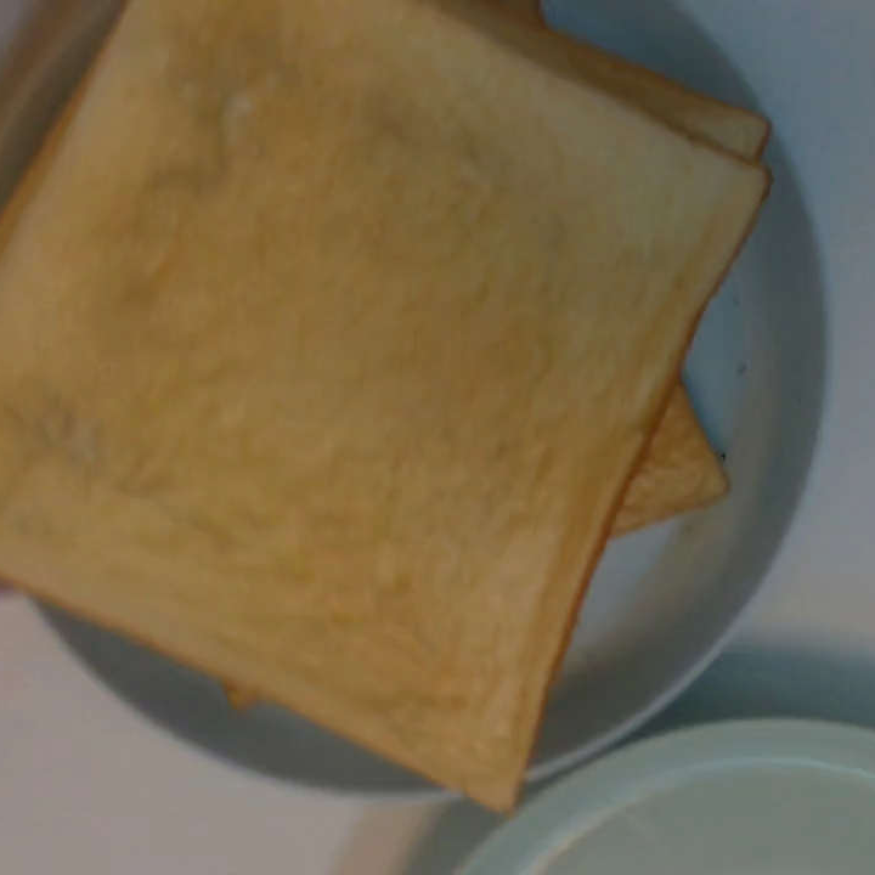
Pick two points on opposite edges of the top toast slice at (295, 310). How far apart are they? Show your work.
Actual span ≈ 14.3 cm
Opposite edges: (26, 176), (693, 508)
Apparent span = √((693 − 26)² + (508 − 176)²) = 745 px
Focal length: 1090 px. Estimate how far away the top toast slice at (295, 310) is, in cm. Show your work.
Distance from the camera = focal length × actual span / apparent span = 1090 × 14.3 / 745 = 20.9 cm
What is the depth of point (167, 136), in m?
0.197
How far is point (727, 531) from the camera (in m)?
0.242
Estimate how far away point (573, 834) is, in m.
0.227
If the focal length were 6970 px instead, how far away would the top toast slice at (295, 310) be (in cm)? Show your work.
Distance from the camera = focal length × actual span / apparent span = 6970 × 14.3 / 745 = 133.8 cm
